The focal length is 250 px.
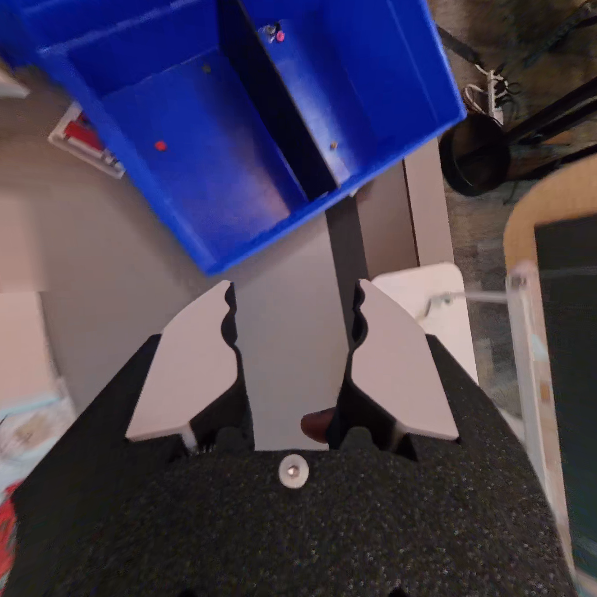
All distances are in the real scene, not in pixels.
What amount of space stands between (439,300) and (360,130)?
0.25m

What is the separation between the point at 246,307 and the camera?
292 millimetres

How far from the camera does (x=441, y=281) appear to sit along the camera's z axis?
365mm

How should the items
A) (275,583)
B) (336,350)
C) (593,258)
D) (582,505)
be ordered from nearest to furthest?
(275,583)
(593,258)
(582,505)
(336,350)

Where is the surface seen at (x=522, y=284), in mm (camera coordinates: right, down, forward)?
(171, -11, 191)

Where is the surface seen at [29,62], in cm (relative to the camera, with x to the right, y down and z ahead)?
(-22.3, -19.5, 20.7)

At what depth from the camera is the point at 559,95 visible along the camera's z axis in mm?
1463

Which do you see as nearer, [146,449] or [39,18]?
[146,449]

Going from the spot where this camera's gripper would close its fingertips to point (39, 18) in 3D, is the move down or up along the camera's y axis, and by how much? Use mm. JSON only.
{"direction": "up", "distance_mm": 178}

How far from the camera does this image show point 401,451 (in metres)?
0.06

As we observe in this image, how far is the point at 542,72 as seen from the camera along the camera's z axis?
1.43m

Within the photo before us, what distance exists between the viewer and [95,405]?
6.6cm

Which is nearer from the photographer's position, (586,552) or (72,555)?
(72,555)

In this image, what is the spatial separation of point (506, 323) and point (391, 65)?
1.56m

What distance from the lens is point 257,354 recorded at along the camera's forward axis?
0.30m

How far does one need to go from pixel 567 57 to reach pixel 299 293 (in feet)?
8.01

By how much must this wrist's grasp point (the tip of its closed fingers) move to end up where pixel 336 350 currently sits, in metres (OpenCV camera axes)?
(0.051, 0.077, 0.180)

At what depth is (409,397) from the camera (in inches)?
2.67

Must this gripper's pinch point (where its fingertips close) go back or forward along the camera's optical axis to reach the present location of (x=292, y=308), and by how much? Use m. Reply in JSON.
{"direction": "forward", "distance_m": 0.163}

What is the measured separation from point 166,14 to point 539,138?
189.5cm

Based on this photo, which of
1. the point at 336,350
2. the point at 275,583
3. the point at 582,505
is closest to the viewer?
the point at 275,583

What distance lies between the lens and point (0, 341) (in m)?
0.22

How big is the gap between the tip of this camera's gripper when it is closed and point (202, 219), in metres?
0.18

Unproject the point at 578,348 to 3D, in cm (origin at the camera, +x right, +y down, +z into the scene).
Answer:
(19.9, 3.5, 17.8)

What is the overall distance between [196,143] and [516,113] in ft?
5.96

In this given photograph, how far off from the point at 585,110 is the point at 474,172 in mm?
515

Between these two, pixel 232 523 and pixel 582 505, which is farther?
pixel 582 505
